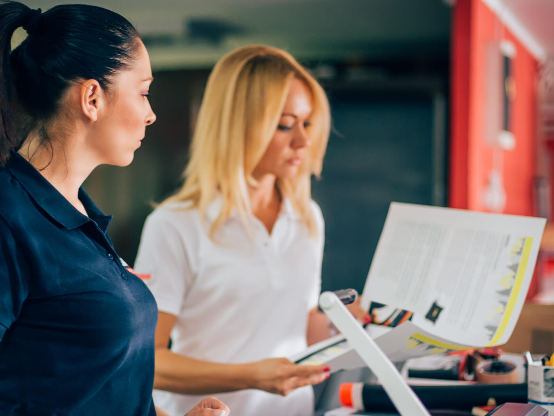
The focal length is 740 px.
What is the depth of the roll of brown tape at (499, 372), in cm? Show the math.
Opposite edges: (476, 372), (518, 372)
True span ≈ 9.6 cm
Apparent span = 518 - 476 = 42 px
Distance = focal length * true span / apparent span = 740 * 9.6 / 42 = 169.1 cm
